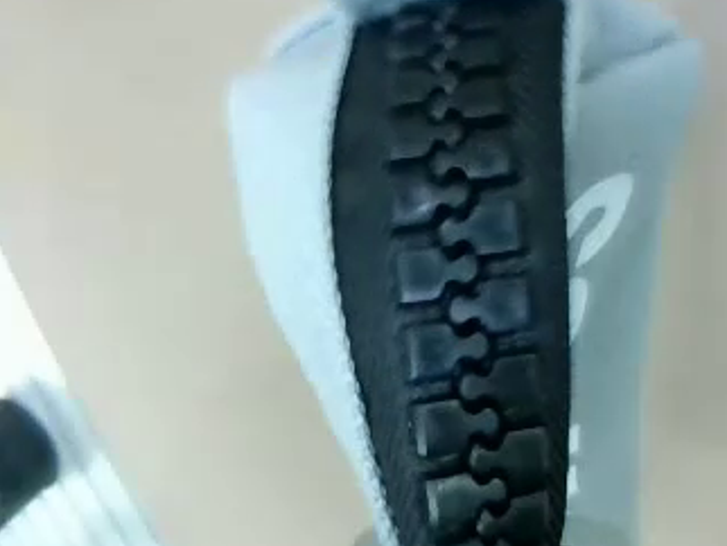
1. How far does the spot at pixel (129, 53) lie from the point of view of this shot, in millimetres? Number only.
311
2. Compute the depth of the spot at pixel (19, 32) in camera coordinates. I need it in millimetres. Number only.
322
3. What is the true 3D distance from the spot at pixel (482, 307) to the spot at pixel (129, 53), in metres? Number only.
0.267
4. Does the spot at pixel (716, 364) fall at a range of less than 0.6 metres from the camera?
yes
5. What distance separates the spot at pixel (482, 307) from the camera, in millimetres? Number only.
83
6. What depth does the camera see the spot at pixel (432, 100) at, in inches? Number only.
3.5
